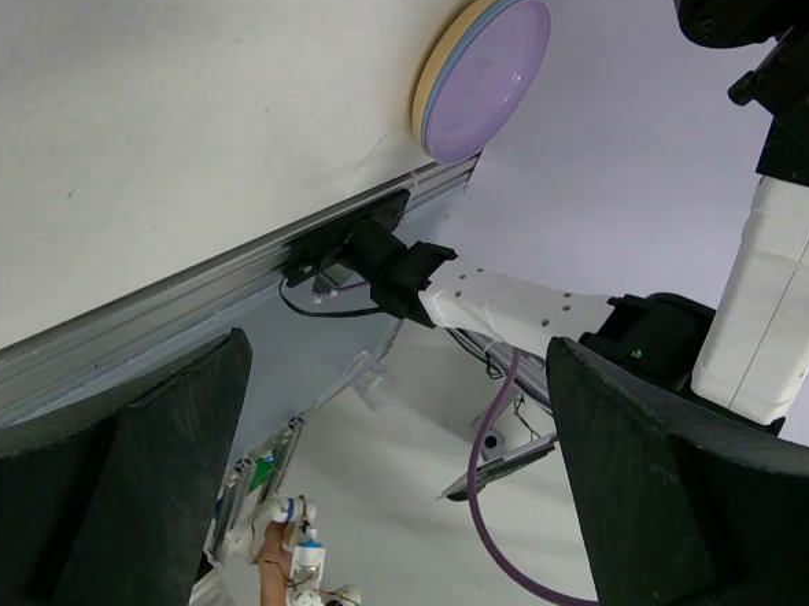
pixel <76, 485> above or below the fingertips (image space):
below
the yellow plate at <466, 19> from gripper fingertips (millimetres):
442
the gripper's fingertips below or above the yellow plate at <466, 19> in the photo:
below
